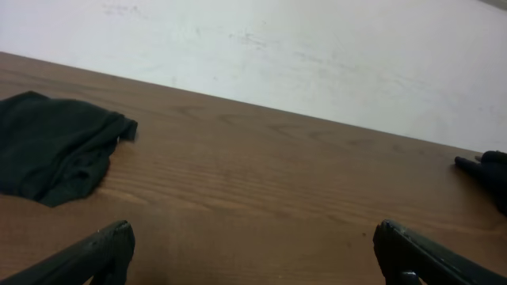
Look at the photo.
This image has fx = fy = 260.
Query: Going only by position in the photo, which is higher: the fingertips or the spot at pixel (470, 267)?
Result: The fingertips
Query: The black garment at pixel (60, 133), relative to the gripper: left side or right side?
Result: Left
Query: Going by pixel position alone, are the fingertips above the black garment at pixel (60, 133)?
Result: No
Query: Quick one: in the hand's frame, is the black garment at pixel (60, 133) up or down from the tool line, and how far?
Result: 0.055 m down
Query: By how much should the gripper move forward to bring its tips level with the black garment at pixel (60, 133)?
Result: 0.216 m
